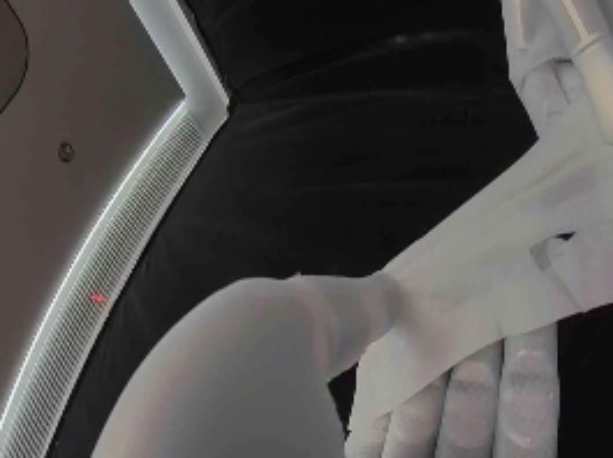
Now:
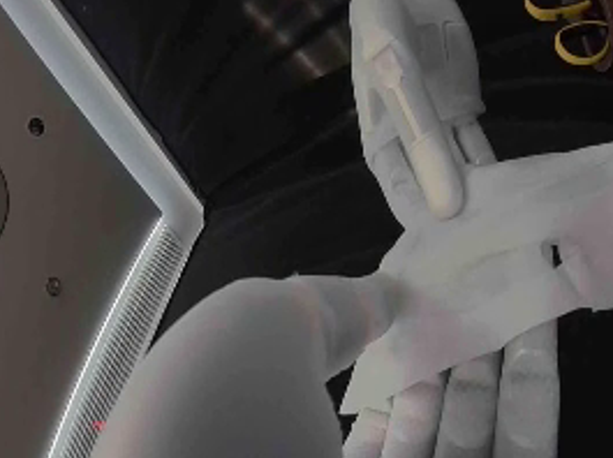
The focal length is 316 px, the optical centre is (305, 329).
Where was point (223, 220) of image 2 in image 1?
[247, 117]
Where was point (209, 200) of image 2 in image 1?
[236, 93]
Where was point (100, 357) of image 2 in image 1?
[105, 230]
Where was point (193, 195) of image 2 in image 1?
[219, 84]
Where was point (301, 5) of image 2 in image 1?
out of view
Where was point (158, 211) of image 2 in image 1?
[182, 94]
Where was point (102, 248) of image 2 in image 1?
[120, 121]
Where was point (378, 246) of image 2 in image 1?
[401, 177]
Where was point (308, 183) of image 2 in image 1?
[341, 98]
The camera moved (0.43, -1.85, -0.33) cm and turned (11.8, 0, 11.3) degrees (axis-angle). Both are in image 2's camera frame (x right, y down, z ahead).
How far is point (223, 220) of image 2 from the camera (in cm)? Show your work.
Same point in image 1: (247, 117)
Lens distortion: too large to triangulate
Estimated depth ≈ 143.9 cm
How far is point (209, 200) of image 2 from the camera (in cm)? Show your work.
Same point in image 1: (236, 93)
Lens distortion: too large to triangulate
Estimated depth ≈ 153.9 cm
